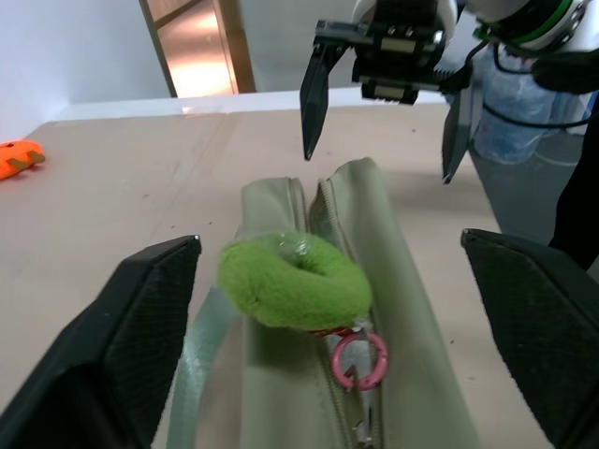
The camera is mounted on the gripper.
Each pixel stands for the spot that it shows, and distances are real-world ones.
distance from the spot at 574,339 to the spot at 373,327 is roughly 10.9 cm
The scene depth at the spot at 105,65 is 83.0 cm.
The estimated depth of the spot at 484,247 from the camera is 8.8 cm.
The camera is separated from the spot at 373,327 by 16.6 cm.
